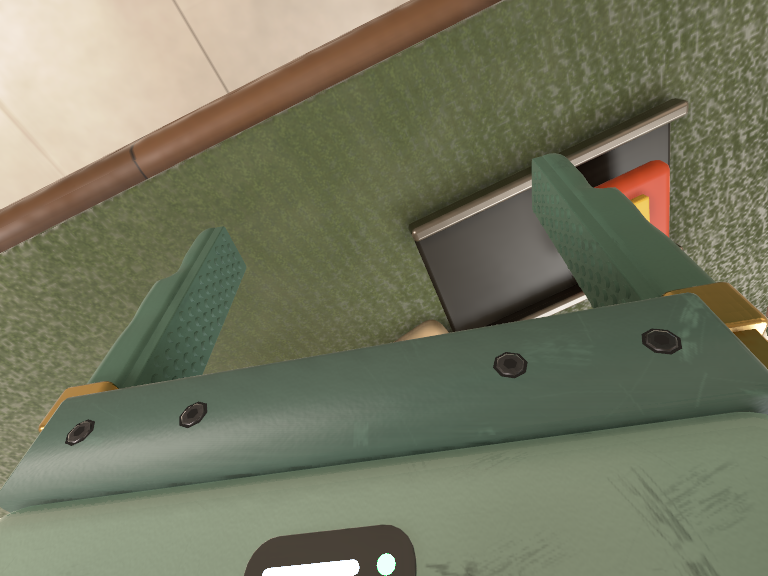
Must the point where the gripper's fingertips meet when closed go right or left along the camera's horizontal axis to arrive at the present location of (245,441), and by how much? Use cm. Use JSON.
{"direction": "left", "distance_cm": 1.8}

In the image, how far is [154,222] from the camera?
0.920ft

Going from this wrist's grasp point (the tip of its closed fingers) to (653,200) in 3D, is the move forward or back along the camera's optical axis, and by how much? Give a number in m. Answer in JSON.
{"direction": "forward", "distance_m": 0.153}

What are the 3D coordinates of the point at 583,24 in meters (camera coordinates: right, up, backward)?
(0.131, 0.173, -0.267)

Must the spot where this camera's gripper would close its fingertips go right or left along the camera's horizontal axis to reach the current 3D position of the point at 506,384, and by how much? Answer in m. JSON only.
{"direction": "right", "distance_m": 0.020}

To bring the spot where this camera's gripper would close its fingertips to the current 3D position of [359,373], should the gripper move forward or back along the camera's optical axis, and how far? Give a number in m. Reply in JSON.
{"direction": "back", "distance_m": 0.086}

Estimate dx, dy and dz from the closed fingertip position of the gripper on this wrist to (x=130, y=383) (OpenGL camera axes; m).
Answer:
(-0.057, -0.048, 0.055)

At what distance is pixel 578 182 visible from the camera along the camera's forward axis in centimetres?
11.8

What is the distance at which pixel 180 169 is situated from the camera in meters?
0.266

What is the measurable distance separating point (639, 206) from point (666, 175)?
2.9 cm

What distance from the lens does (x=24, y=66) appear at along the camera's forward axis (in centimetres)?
77.5

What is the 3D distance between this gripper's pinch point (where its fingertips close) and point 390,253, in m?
0.179

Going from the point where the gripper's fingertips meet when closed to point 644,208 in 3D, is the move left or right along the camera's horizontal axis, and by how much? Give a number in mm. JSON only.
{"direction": "right", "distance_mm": 193}

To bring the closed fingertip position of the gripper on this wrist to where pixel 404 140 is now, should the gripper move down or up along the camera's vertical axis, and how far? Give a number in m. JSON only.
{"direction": "up", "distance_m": 0.077}

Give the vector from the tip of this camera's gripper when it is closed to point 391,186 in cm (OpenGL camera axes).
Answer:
(0.8, 4.8, -15.0)

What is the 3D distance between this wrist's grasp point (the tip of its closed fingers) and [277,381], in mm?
94

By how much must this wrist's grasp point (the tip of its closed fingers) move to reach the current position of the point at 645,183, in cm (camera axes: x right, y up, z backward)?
(19.1, 4.9, -14.4)

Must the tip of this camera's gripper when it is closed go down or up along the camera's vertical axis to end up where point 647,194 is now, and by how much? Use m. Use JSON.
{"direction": "up", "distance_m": 0.042}

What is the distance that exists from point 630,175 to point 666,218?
0.170ft
